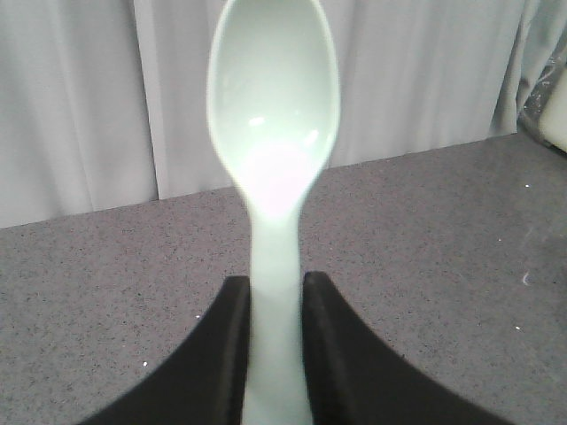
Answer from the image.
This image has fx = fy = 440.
From where the picture was taken, the point at <246, 249> is about 673 millimetres away.
The distance between the camera and the point at <564, 368> comes out to 530 millimetres.
The distance between the camera and the point at <446, 121> comes out to 907 millimetres.
Between the point at <540, 160> and the point at <201, 164>, the one lying at greater depth is the point at <540, 160>.
Looking at the point at <369, 323> and the point at <323, 23>, what sits nearer the lens is the point at <323, 23>.
